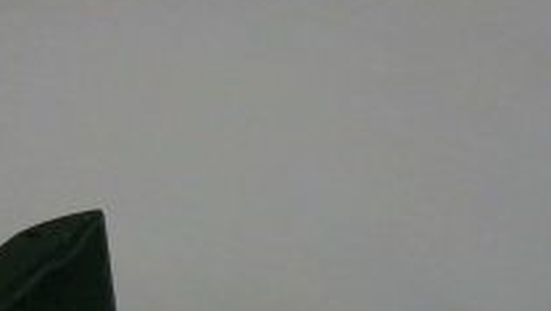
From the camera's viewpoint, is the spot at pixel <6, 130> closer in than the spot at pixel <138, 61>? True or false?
True
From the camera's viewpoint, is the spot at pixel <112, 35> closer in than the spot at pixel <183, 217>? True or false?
False
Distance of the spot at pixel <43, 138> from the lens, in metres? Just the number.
0.249
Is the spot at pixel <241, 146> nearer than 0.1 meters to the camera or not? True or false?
False
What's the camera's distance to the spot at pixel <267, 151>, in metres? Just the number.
0.239
